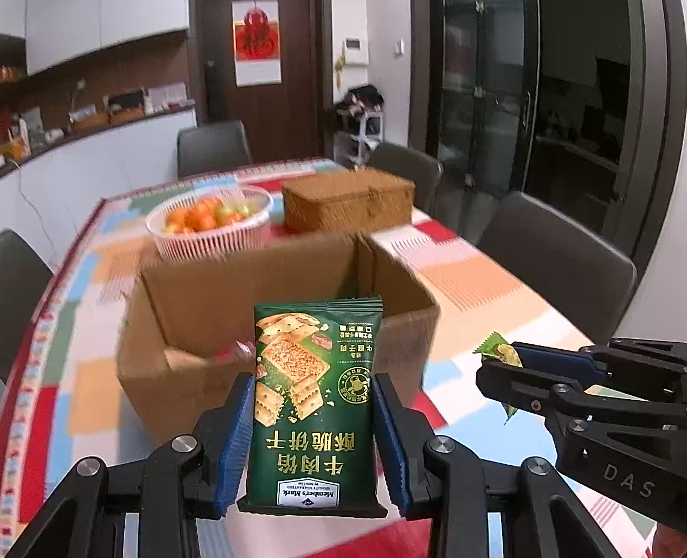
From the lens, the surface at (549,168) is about 2.7 meters away.
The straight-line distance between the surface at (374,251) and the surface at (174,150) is 1.8 meters.
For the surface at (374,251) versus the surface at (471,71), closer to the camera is the surface at (374,251).
